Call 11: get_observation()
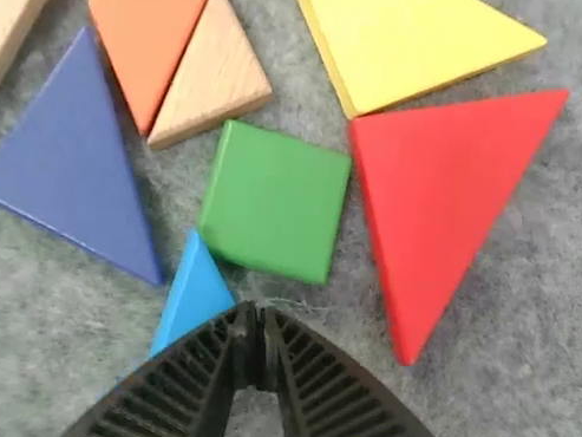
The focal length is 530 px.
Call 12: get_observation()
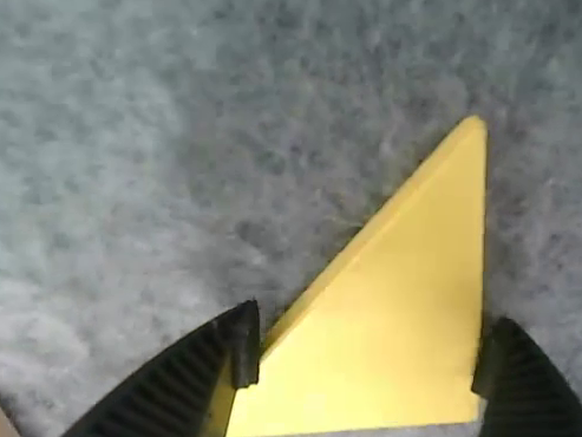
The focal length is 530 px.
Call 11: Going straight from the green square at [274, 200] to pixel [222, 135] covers 21 millimeters.
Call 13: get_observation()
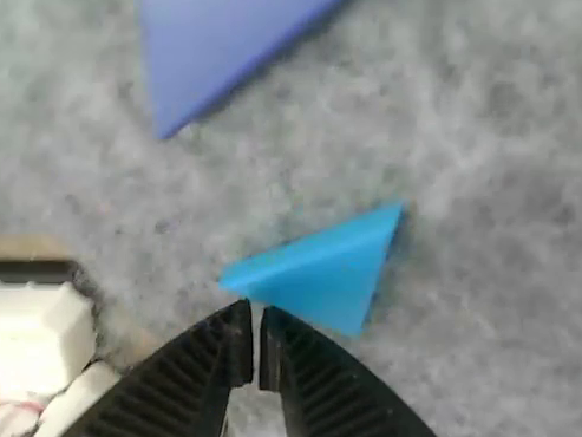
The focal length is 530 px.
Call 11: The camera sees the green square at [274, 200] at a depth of 134 millimeters.
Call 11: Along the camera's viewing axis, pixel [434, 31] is 152 millimeters out.
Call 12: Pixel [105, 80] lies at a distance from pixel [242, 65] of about 27 millimeters.
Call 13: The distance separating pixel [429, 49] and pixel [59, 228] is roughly 100 millimeters.
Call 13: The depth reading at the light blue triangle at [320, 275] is 108 millimeters.
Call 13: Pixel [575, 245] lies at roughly 94 millimeters from the camera.
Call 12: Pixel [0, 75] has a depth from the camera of 103 millimeters.
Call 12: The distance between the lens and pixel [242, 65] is 100 millimeters.
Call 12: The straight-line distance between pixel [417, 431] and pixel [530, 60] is 85 millimeters.
